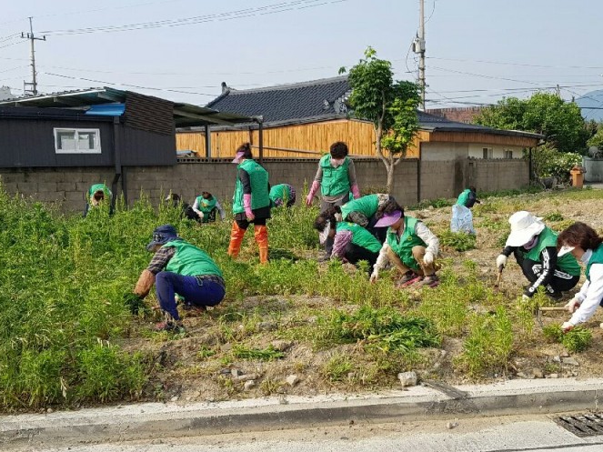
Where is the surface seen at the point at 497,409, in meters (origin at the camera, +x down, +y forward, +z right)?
(1.19, 4.68, 1.27)

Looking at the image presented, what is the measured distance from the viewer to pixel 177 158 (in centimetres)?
1682

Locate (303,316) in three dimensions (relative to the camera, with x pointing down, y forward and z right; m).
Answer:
(0.77, 6.13, 0.02)

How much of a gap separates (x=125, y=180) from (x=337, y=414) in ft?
37.1

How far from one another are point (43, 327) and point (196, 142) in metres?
23.6

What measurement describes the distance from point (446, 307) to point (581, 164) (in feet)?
110

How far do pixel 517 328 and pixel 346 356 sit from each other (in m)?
1.50

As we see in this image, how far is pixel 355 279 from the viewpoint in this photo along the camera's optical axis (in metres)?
6.86

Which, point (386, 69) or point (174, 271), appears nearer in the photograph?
point (174, 271)

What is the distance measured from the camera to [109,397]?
460 centimetres

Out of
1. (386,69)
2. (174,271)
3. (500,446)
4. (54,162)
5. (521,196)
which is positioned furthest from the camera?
(521,196)

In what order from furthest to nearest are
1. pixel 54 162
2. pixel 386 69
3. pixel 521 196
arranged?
pixel 521 196 → pixel 386 69 → pixel 54 162

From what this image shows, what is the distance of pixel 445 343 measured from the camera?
5466 mm

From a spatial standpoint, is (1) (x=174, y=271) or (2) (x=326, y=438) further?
(1) (x=174, y=271)

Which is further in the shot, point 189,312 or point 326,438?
point 189,312

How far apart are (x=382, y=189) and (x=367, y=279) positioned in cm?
1344

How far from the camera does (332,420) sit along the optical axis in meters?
4.51

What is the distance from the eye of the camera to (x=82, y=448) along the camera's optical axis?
13.9ft

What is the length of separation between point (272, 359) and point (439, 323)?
1417mm

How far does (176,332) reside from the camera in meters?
5.61

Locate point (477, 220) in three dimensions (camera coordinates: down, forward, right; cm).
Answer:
(-11, 1437, 352)

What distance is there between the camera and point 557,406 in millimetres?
4742

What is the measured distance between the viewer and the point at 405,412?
457cm
